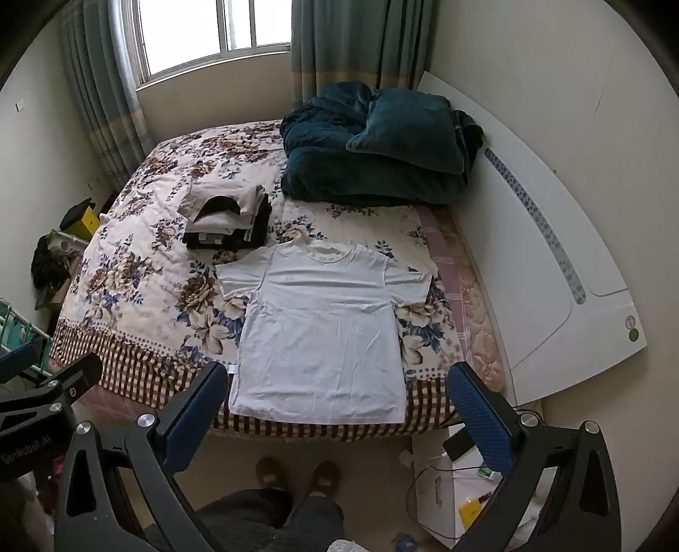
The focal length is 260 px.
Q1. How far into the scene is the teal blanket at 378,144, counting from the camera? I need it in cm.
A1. Maybe 81.7 cm.

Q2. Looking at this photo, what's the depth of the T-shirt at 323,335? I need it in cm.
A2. Somewhere near 73.7 cm.

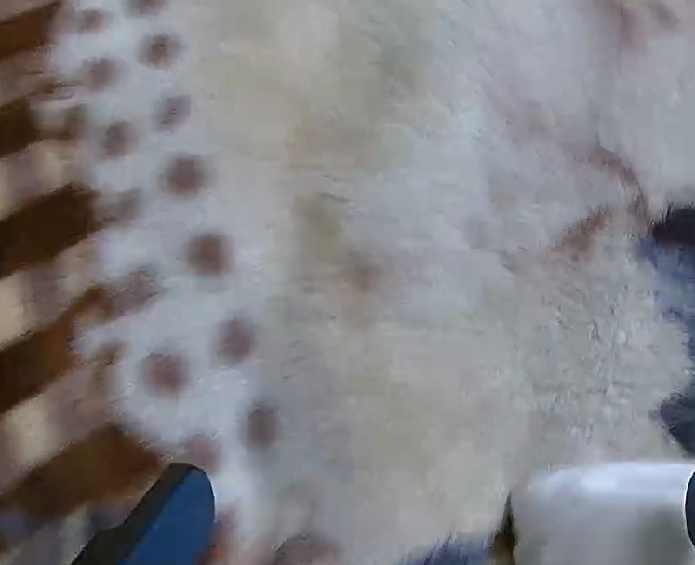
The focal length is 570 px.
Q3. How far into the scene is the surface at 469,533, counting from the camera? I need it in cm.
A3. Maybe 11.8 cm.

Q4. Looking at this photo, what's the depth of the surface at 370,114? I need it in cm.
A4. Somewhere near 13.5 cm.

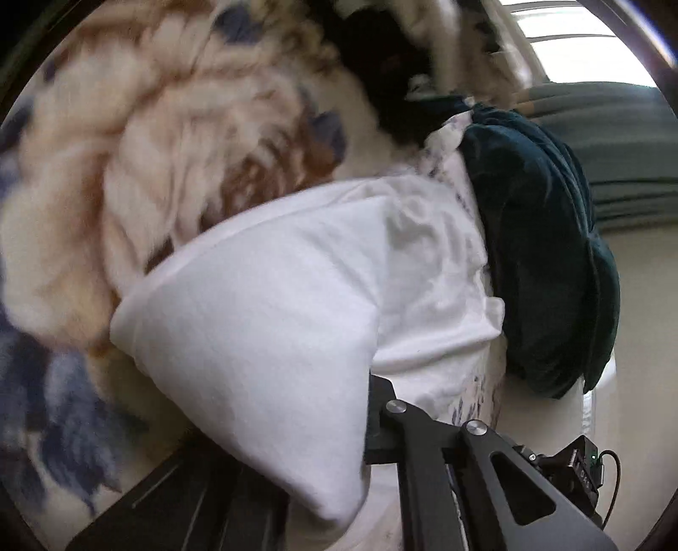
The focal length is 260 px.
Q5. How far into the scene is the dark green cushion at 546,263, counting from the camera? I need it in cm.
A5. Maybe 43.6 cm.

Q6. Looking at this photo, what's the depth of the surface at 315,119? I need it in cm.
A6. Somewhere near 16.9 cm.

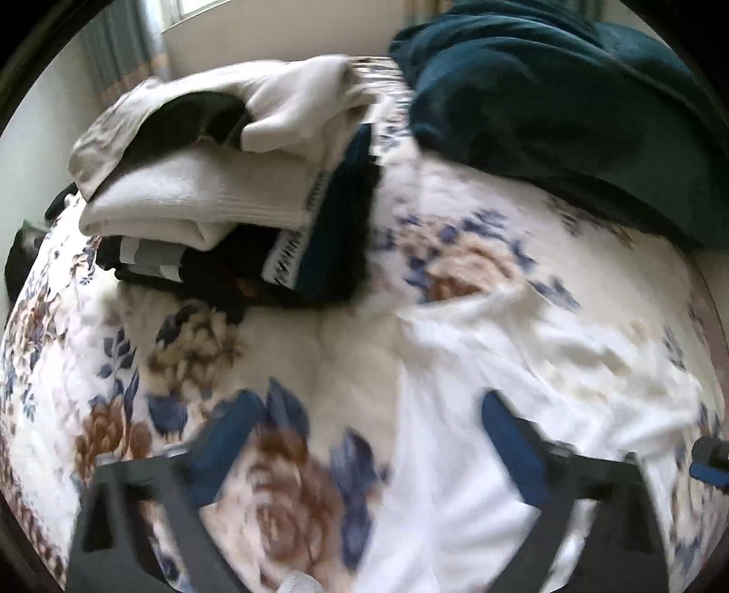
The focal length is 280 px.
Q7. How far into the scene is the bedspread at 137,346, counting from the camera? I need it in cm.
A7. Maybe 23.1 cm.

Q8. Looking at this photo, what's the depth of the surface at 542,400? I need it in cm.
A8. Somewhere near 21.9 cm.

